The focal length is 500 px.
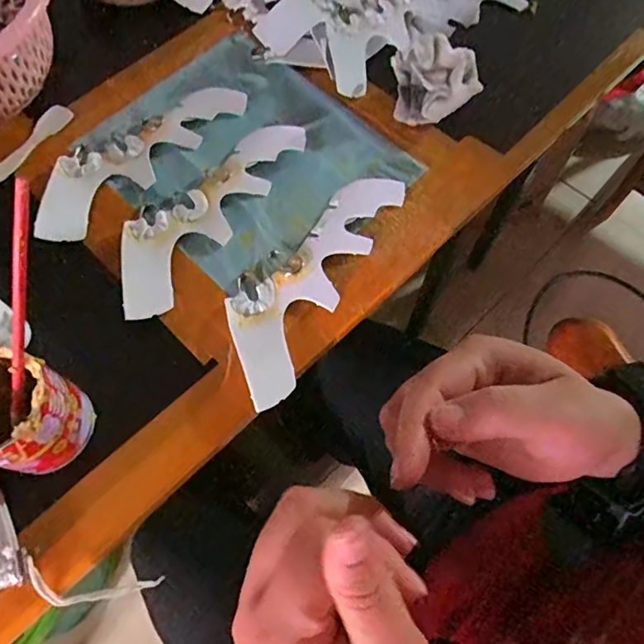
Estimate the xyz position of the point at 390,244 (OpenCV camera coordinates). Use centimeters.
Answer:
(5.6, -6.3, 40.9)

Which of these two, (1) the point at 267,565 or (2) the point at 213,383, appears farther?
(2) the point at 213,383

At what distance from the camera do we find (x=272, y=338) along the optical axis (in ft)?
1.21

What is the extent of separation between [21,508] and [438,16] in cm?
59.8

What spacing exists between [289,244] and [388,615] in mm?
288

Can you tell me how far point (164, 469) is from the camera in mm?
348

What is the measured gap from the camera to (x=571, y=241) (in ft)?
3.82

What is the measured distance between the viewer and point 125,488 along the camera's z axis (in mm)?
338

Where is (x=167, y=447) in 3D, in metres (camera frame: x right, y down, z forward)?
(-0.108, 0.088, 0.351)

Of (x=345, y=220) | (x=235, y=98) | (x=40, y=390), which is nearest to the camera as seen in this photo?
(x=40, y=390)

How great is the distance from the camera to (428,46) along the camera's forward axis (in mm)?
421

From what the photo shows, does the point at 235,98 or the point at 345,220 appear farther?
the point at 235,98

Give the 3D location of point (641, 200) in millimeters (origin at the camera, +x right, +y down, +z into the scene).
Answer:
(660, -251, 1035)

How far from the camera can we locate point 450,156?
436 millimetres

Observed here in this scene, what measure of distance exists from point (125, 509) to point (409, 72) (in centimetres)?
41.8

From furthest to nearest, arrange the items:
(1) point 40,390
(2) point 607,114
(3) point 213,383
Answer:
(2) point 607,114 → (3) point 213,383 → (1) point 40,390

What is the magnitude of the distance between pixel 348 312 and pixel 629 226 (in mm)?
973

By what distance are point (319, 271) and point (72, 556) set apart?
254mm

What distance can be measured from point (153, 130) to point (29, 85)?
11.3 cm

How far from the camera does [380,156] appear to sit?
0.45 meters

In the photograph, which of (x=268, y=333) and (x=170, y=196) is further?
(x=170, y=196)

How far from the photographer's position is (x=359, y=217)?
1.364 feet

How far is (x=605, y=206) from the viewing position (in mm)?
1091
